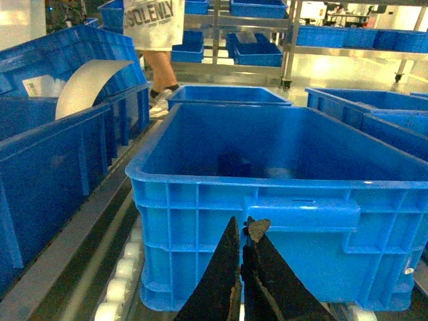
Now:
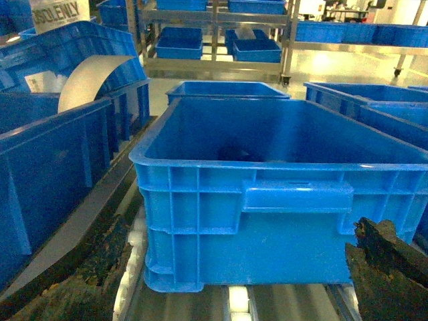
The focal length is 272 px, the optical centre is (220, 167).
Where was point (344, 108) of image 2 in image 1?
[346, 116]
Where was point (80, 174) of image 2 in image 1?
[77, 181]
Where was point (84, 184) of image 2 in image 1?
[81, 192]
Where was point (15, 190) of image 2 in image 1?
[6, 202]
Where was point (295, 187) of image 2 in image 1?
[299, 205]
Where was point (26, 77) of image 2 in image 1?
[24, 81]
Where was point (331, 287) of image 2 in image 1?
[334, 305]
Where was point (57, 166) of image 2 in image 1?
[52, 175]
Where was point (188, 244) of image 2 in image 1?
[187, 262]
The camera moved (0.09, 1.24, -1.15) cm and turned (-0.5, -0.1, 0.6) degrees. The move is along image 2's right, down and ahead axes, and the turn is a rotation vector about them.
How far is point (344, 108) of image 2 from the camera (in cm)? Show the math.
Same point in image 1: (346, 116)
Lens distortion: small
Without the rotation = (346, 116) rotated by (0.5, 0.1, -0.6) degrees = (346, 112)
Shift in y = 112 - 108 = 4 px, too small to triangulate
Estimated depth: about 74.5 cm
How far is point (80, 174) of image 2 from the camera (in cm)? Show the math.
Same point in image 1: (77, 181)
Lens distortion: small
Without the rotation = (77, 181) rotated by (0.5, 0.1, -0.6) degrees = (78, 180)
Shift in y = 180 - 174 = 6 px, too small to triangulate
Estimated depth: about 49.1 cm
